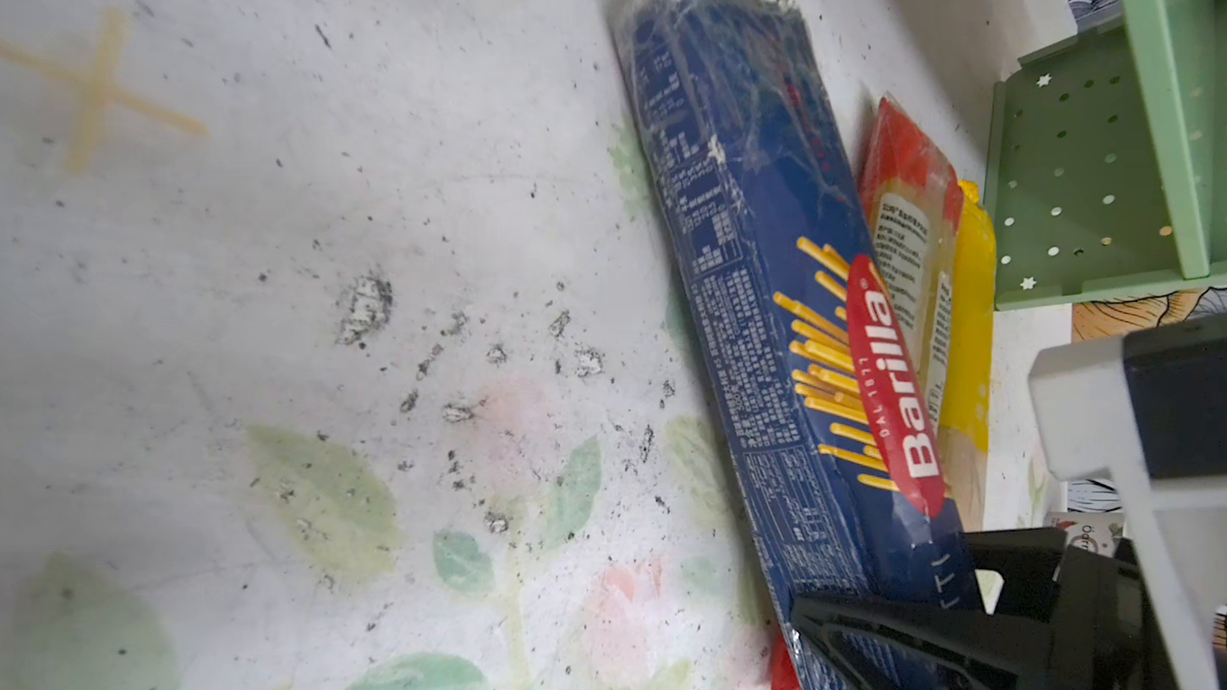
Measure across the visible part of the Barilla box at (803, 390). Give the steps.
Physical span ≈ 7.2 cm
Opposite edges: (719, 415), (910, 359)
Apparent span = √((910 − 719)² + (415 − 359)²) = 199 px
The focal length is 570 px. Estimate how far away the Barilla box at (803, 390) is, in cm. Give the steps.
Distance = focal length × physical span ÷ apparent span = 570 × 7.2 ÷ 199 = 20.6 cm
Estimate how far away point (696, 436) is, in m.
0.224
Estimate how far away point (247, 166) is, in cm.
12.7
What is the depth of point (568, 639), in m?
0.185
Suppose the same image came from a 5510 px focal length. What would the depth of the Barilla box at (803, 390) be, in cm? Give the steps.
Distance = focal length × physical span ÷ apparent span = 5510 × 7.2 ÷ 199 = 199.4 cm
